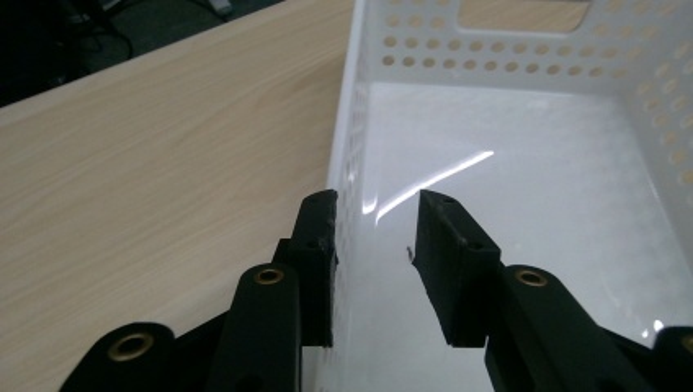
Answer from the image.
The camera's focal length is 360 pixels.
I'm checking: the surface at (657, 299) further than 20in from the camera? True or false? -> False.
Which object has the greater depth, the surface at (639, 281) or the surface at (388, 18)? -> I'd go with the surface at (388, 18).
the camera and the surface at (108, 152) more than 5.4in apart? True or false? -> True.
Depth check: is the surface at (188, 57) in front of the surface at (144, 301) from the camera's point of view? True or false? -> False.
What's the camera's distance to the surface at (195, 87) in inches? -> That's 11in.
